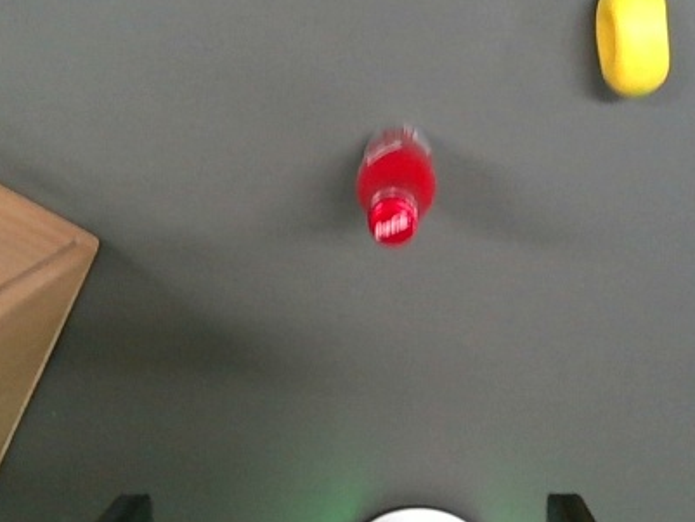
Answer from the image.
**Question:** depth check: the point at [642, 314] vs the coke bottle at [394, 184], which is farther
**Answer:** The point at [642, 314]

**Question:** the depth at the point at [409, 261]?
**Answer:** Approximately 22.3 inches

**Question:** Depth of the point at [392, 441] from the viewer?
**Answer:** Approximately 24.9 inches

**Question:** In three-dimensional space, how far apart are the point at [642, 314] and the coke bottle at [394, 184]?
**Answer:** Approximately 11.8 inches

